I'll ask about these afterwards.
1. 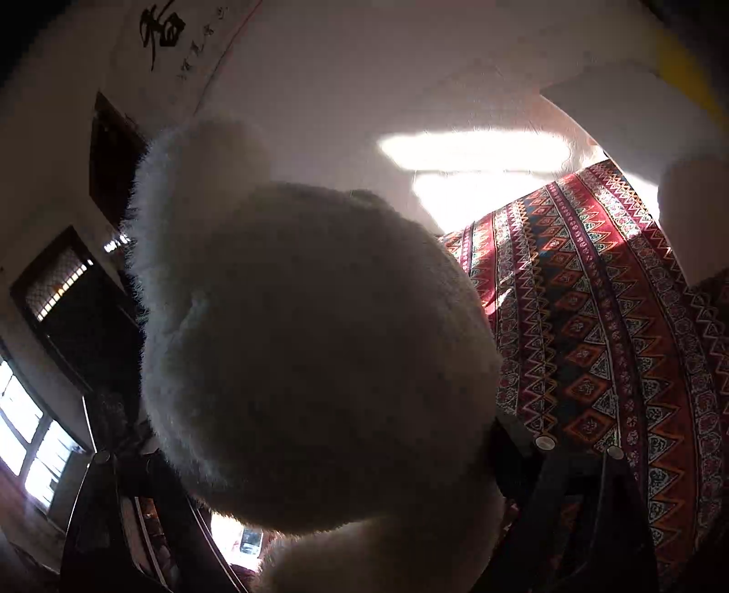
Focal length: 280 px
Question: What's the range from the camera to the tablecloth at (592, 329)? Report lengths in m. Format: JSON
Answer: {"answer_m": 0.193}

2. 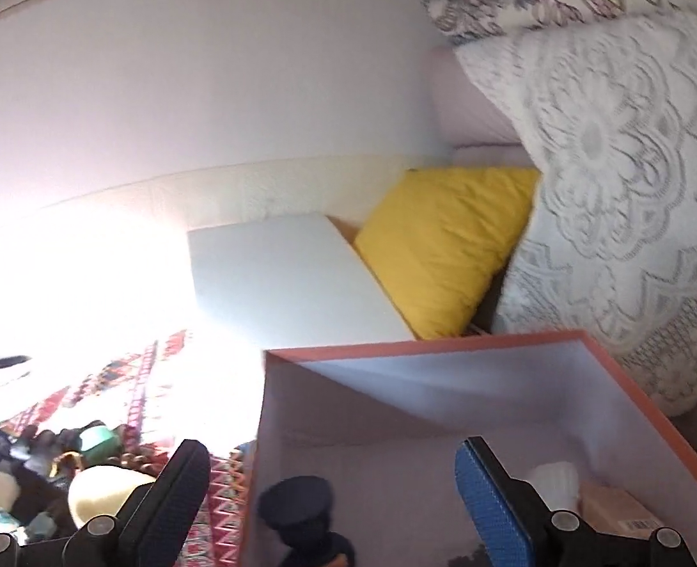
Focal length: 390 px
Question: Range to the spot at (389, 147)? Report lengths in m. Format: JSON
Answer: {"answer_m": 0.907}

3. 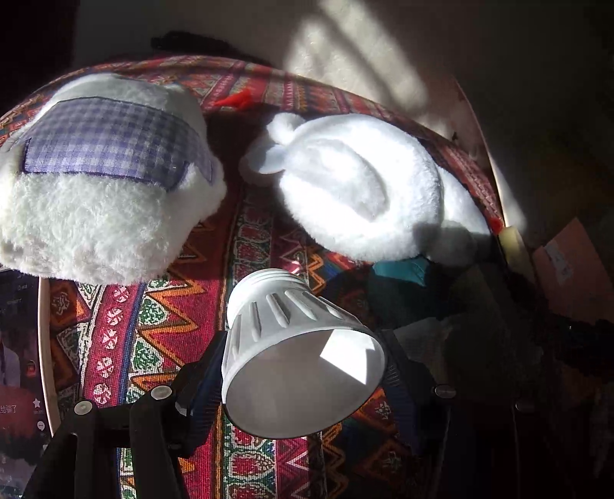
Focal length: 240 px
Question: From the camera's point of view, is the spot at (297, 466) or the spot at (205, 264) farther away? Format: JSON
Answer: {"answer": "spot at (205, 264)"}

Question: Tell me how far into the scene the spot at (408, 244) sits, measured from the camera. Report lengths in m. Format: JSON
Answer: {"answer_m": 0.149}

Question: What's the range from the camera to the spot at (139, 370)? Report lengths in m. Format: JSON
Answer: {"answer_m": 0.092}

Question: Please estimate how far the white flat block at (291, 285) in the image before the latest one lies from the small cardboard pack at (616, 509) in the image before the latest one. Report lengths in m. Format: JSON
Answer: {"answer_m": 0.577}

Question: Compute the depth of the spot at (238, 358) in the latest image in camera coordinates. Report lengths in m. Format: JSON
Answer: {"answer_m": 0.072}

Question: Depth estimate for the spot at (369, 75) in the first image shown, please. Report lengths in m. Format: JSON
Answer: {"answer_m": 0.471}

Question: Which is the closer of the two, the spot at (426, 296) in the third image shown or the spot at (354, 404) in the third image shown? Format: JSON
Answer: {"answer": "spot at (354, 404) in the third image shown"}

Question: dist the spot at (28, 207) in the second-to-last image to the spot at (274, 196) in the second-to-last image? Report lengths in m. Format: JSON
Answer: {"answer_m": 0.576}

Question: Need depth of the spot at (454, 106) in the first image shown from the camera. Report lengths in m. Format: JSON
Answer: {"answer_m": 0.465}

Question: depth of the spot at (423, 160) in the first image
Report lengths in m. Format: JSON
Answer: {"answer_m": 0.588}

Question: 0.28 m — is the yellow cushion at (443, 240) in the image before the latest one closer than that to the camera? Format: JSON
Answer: {"answer": false}

